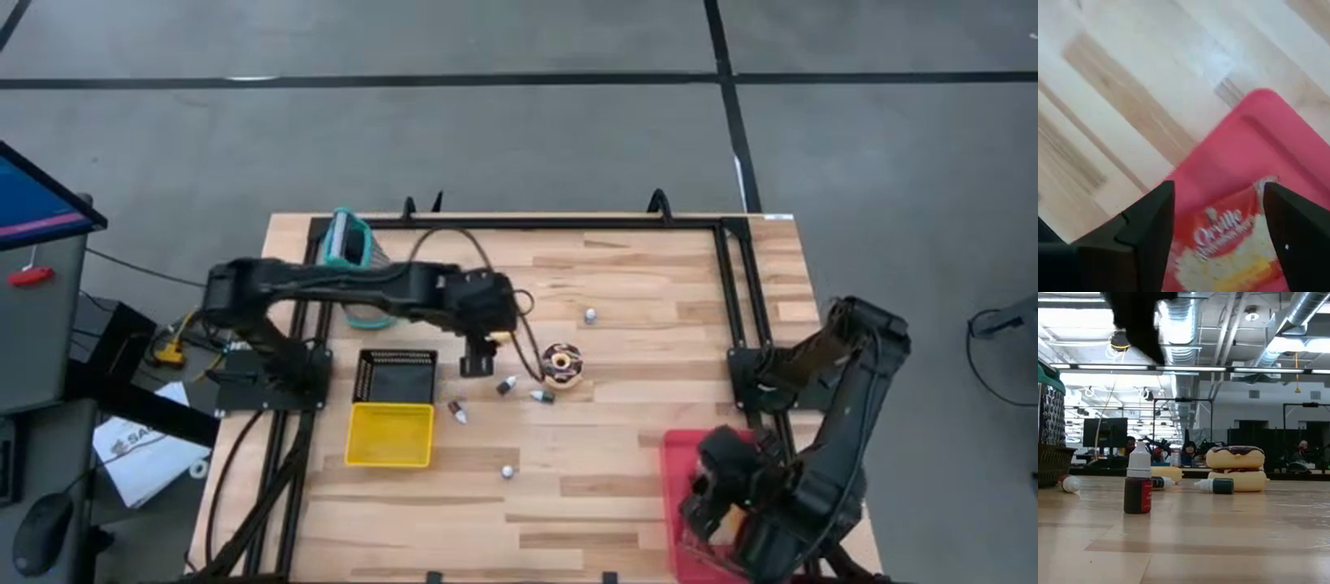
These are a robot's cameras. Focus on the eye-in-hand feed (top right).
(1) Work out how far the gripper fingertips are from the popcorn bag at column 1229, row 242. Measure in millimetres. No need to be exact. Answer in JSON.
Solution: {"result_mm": 167}
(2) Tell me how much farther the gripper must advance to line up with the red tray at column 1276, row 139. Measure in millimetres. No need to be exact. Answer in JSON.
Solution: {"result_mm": 178}
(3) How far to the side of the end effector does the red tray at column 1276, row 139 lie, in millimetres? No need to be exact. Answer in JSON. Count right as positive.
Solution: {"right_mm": 77}
